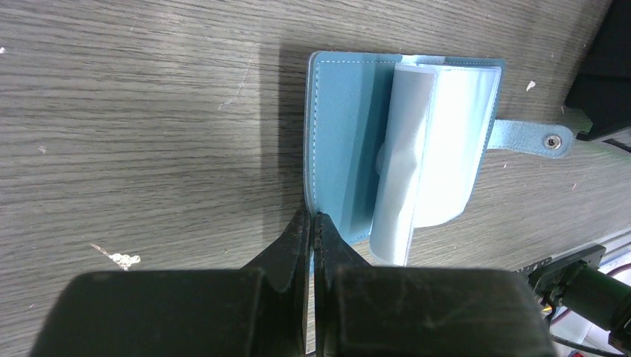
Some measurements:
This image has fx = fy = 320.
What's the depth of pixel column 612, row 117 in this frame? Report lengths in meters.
Its depth is about 0.239 meters.
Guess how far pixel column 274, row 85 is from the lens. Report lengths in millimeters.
Approximately 138 millimeters.
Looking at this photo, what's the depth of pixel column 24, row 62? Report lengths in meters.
Pixel column 24, row 62 sits about 0.096 meters away.
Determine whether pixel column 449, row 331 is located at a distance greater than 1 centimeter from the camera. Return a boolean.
True
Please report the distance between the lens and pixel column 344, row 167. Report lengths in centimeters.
Approximately 14.6 centimeters.
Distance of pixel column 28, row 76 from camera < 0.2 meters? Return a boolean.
True
